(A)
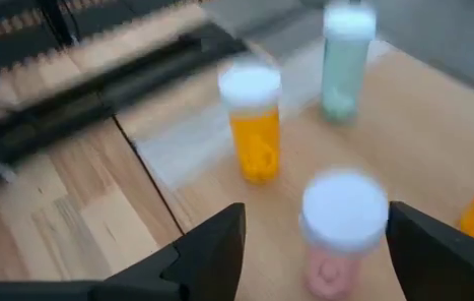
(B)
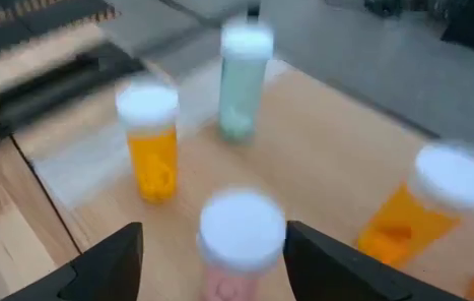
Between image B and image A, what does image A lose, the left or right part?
Right
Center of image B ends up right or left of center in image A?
Right
